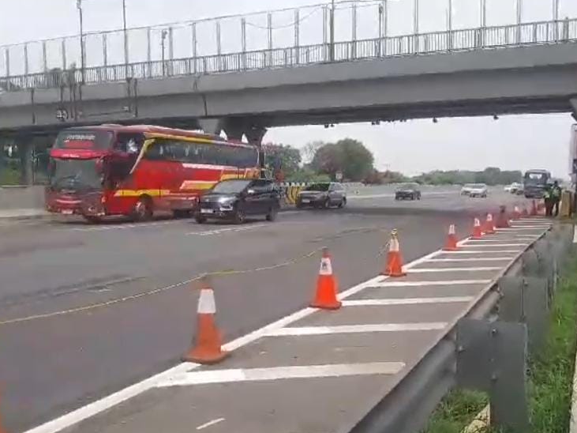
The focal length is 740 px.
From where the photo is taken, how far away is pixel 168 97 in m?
41.5

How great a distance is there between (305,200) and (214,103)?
861cm

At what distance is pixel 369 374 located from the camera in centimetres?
657

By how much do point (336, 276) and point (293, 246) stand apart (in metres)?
5.68

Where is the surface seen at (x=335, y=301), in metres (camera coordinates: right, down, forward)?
(0.62, 1.13, 9.88)

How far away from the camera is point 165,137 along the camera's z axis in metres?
30.8

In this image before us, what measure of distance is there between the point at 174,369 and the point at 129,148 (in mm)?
22702

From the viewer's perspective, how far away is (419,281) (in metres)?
12.5

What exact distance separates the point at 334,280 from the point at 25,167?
6229 centimetres

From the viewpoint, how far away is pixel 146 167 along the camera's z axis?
29390 millimetres

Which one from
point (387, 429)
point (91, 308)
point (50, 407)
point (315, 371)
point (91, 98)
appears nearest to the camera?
point (387, 429)

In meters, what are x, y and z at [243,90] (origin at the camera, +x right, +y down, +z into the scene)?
(-2.39, -6.67, 39.19)

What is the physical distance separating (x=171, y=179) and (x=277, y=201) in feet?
15.3

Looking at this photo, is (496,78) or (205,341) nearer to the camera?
(205,341)

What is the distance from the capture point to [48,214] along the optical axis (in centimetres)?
3184

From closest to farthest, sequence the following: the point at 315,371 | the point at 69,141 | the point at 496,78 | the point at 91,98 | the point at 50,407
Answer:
the point at 50,407, the point at 315,371, the point at 69,141, the point at 496,78, the point at 91,98

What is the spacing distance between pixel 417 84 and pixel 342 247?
18419 millimetres

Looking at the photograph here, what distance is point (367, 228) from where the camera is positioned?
26253 millimetres

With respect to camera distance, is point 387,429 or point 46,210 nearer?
point 387,429

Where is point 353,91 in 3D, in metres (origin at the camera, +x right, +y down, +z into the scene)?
(3.19, -6.19, 36.76)

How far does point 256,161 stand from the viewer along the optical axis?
40103 mm

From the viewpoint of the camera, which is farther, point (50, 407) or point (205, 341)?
point (205, 341)

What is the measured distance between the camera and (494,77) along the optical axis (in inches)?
1335
